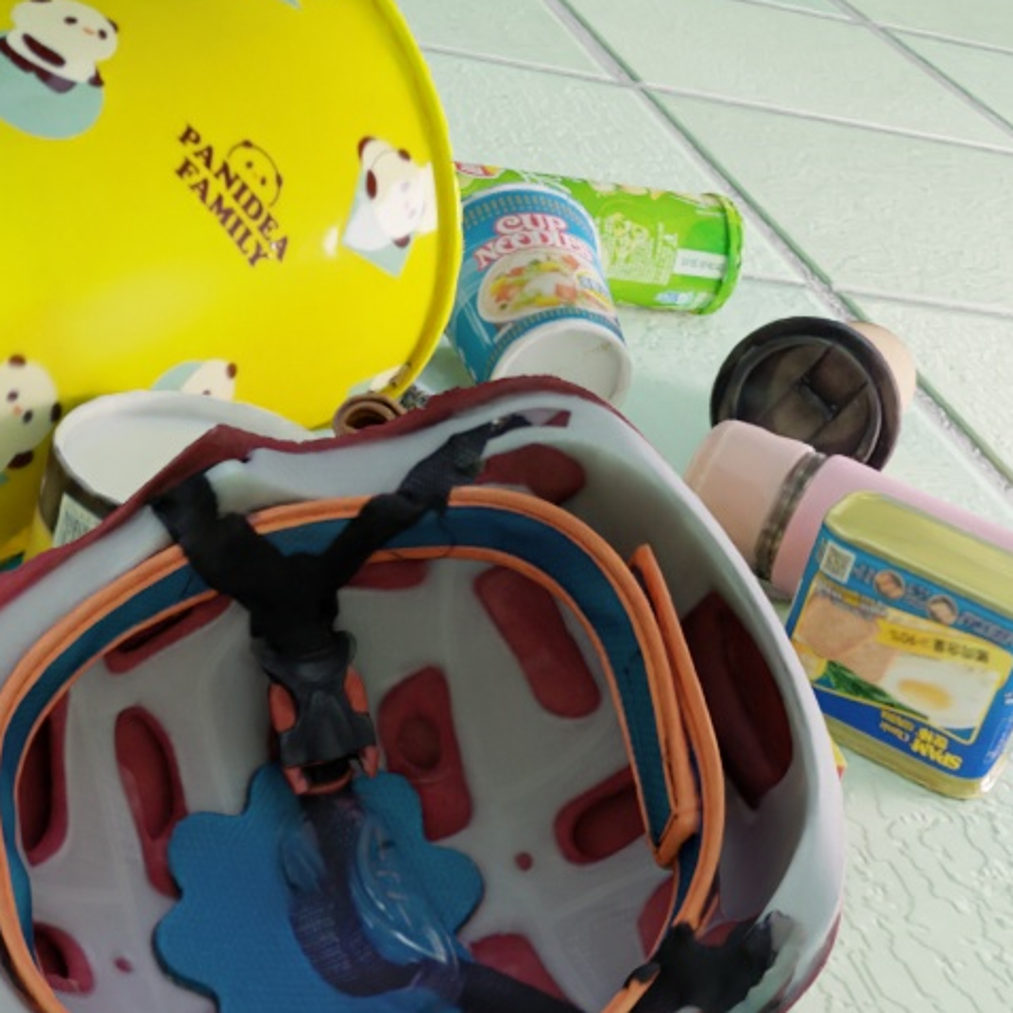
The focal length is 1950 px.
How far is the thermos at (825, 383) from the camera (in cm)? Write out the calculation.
Edges: (726, 356), (907, 405)
Actual size parallel to the image plane ≈ 9.3 cm
Size in the image = √((907 − 726)² + (405 − 356)²) = 188 px
Distance from the camera = focal length × actual size ÷ size in the image = 1950 × 9.3 ÷ 188 = 96.5 cm
